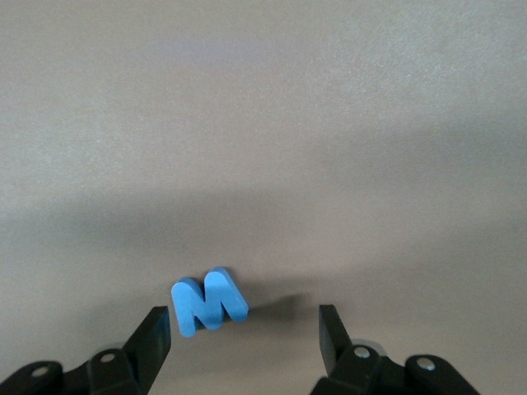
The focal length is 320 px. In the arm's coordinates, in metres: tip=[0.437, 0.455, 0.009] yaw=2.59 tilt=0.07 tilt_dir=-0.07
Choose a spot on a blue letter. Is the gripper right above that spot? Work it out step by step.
Blue letter: pixel (193, 306)
Spot straight below the gripper: (245, 309)
Error right in the image ≈ -0.028 m
Error up in the image ≈ 0.002 m
Image right, in the arm's axes = (cos(yaw), sin(yaw)) = (cos(2.59), sin(2.59)) = (-0.852, 0.524)
Image up, in the arm's axes = (-sin(yaw), cos(yaw)) = (-0.524, -0.852)
Move = error right * image right + error up * image up = -0.028 * (-0.852, 0.524) + 0.002 * (-0.524, -0.852) = (0.023, -0.016) m
Goal = tip + move = (0.437, 0.455) + (0.023, -0.016) = (0.460, 0.439) m
Length of the move = sqrt(0.023^2 + (-0.016)^2) = 0.028 m
Lined up (within 0.02 m)? 0.028 >= 0.02, so no
